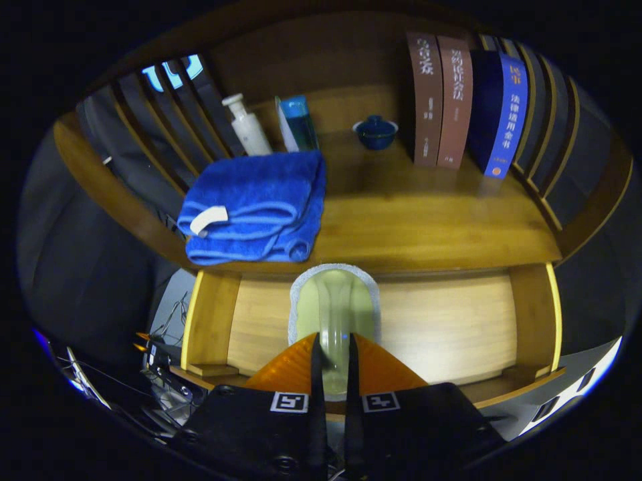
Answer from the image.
### Please report the distance between the lens and the blue box at (298, 123). Roughly is fine.
28 cm

### Estimate the distance from the camera to the open wooden drawer at (439, 327). Roughly is fine.
26 cm

### which is deeper the surface at (289, 199) or the dark blue lidded cup at (376, 131)
the dark blue lidded cup at (376, 131)

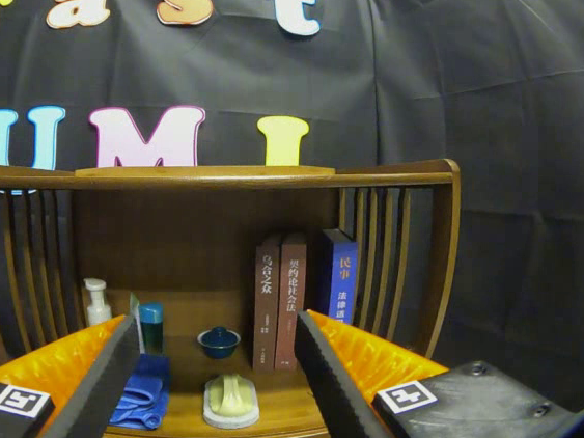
### Please report the distance between the lens and the wooden cabinet at (185, 428). Roughly is fine.
36 cm

### Estimate the distance from the camera to the white pump bottle at (96, 302). Roughly is fine.
47 cm

### which is deeper the tabletop at (269, 414) or the folded blue cloth at (144, 401)
the tabletop

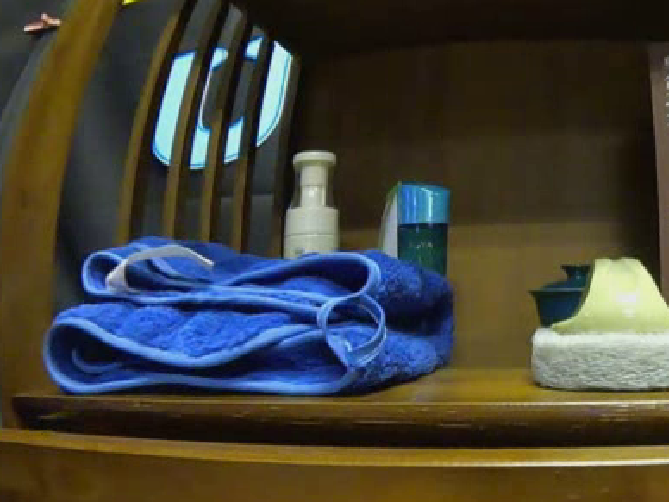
### Please report the distance between the lens and the white pump bottle at (312, 207). Roughly is fine.
45 cm

### Estimate the distance from the camera to the teal box at (421, 225). Roughly is fine.
41 cm

### which is deeper the folded blue towel at (247, 340) or the surface at (423, 228)
the surface at (423, 228)

